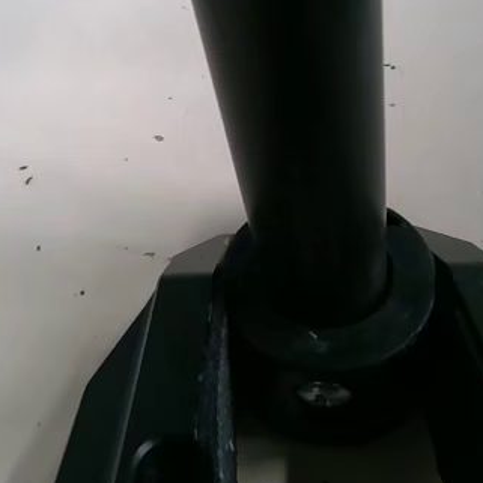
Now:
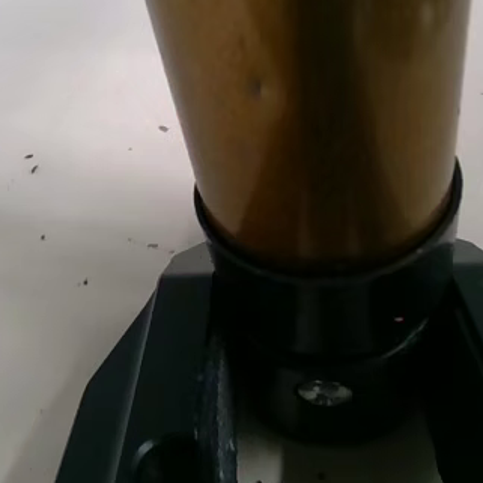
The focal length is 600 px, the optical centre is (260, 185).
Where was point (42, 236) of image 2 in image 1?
[38, 248]
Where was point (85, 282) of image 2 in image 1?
[81, 292]
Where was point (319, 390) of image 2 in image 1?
on the gripper
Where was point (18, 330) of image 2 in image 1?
[14, 342]
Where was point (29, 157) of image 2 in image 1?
[23, 168]
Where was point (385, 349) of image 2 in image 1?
on the gripper
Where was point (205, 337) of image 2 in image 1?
on the gripper
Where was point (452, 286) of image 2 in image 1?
on the gripper
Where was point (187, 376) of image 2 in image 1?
on the gripper
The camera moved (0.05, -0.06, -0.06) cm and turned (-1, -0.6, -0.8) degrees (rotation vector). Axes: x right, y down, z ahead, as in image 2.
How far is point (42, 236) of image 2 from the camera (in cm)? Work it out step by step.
In image 1: (38, 248)
Lens distortion: small
Without the rotation = (38, 248) rotated by (1, 0.6, 0.8) degrees = (45, 234)
Shift in x = 45 − 42 = 3 px, too small to triangulate
Depth ≈ 11.5 cm
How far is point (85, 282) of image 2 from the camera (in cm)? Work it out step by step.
In image 1: (81, 292)
Lens distortion: small
Without the rotation = (81, 292) rotated by (1, 0.6, 0.8) degrees = (87, 278)
Shift in y = 278 − 282 = -4 px, too small to triangulate
Depth ≈ 10.7 cm
